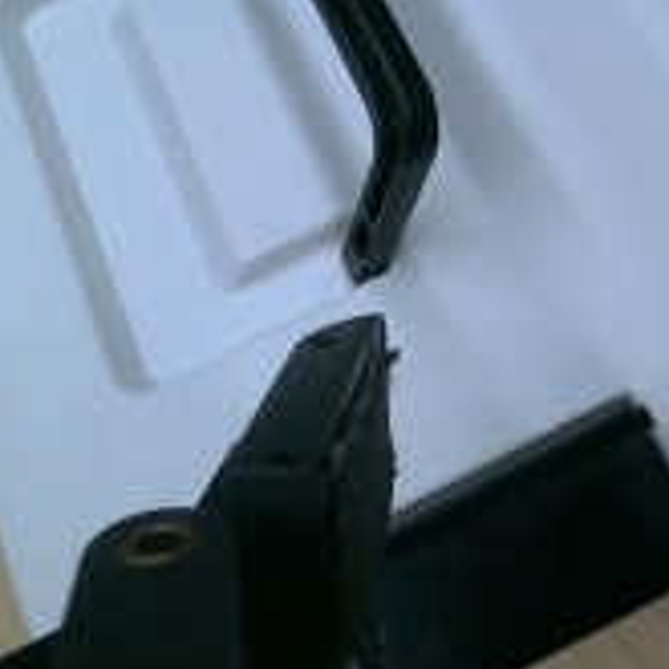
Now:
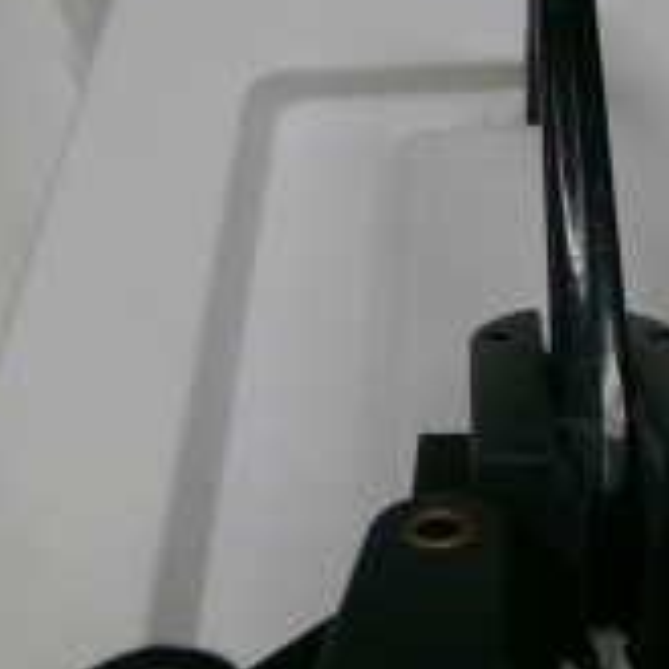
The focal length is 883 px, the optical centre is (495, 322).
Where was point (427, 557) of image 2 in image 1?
on the gripper
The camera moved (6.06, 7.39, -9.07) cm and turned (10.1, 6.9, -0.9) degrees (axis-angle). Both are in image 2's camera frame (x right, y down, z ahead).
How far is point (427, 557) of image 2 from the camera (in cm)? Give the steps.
In image 1: it moves with the camera, so can't triangulate
Depth ≈ 6.6 cm
